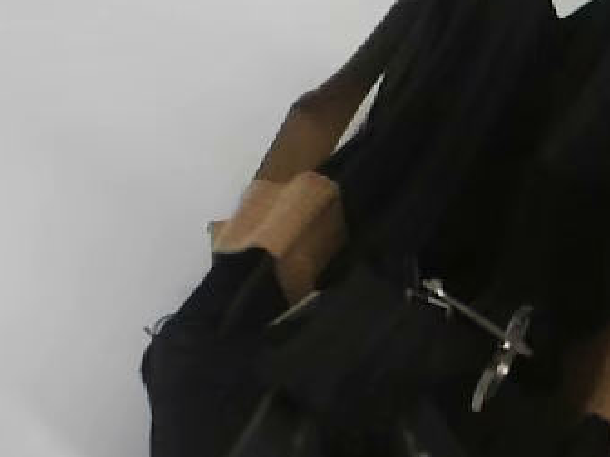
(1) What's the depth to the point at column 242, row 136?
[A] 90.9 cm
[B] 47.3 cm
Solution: [B]
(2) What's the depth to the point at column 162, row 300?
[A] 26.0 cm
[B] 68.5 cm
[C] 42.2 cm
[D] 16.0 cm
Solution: [C]
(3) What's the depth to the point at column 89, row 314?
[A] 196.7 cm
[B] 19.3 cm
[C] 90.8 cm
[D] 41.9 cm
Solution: [D]
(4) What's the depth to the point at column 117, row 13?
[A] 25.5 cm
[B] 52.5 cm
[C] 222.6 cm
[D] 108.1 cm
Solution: [B]
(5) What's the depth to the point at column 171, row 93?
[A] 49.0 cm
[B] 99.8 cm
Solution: [A]
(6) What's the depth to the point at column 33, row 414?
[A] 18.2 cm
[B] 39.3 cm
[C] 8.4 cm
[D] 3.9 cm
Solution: [B]
